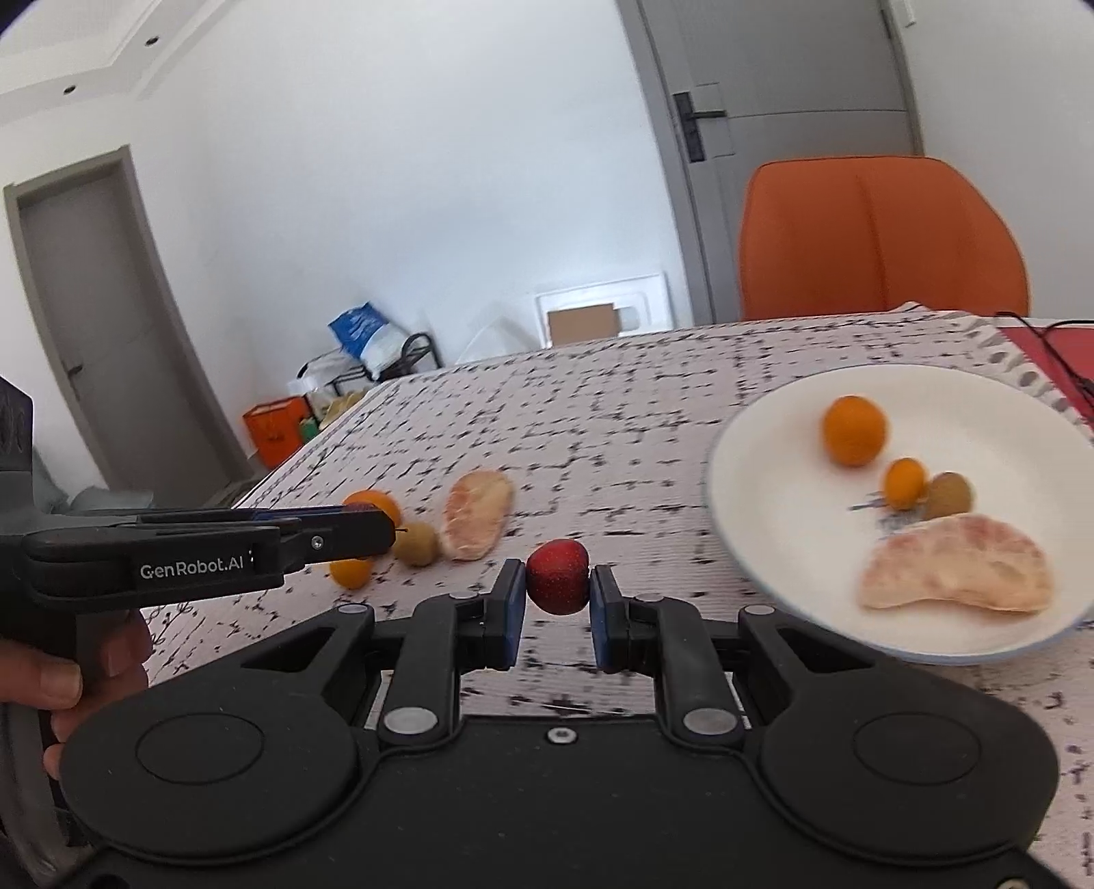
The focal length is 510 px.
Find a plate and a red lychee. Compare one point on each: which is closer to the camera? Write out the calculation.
Plate: at (991, 410), depth ≈ 20.5 cm
Red lychee: at (557, 576), depth ≈ 12.4 cm
Comparison: 12.4 < 20.5
Answer: red lychee
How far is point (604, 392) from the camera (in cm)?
40.5
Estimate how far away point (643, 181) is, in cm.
146.5
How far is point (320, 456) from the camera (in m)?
0.461
